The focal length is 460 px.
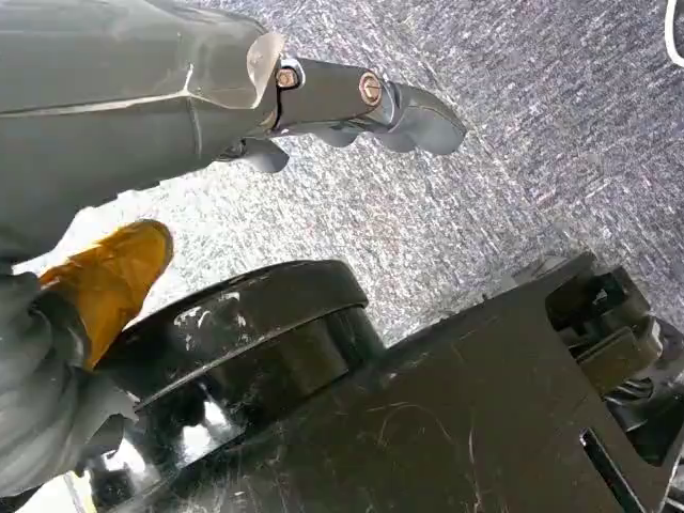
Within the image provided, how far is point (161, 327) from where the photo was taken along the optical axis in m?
0.110

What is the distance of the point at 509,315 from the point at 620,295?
71mm

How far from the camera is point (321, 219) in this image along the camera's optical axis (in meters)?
0.675

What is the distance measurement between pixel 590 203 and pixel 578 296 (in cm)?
36.3

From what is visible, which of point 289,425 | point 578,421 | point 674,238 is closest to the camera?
point 289,425

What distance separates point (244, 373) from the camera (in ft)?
0.357

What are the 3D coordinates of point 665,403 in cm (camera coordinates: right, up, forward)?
(13.3, -6.0, 18.4)

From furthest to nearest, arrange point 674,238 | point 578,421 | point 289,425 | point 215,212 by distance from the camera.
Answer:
point 215,212 > point 674,238 > point 578,421 > point 289,425

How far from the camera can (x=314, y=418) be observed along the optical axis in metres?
0.105

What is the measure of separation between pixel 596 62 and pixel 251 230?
1.700ft

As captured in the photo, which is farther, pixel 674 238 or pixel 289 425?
pixel 674 238

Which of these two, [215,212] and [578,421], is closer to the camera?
[578,421]

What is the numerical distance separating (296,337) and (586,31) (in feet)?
1.763

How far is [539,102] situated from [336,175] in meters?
0.278

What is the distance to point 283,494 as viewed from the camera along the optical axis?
9.6cm

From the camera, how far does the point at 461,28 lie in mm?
556

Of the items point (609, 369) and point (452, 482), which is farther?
point (609, 369)

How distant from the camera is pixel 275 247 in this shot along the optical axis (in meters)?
0.719

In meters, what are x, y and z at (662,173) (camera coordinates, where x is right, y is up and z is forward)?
(0.333, 0.086, 0.468)

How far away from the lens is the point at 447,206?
0.581 meters

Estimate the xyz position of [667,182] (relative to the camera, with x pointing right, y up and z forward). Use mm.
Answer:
(338, 77, 466)

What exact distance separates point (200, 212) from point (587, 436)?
2.421 ft

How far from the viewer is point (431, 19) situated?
22.54 inches
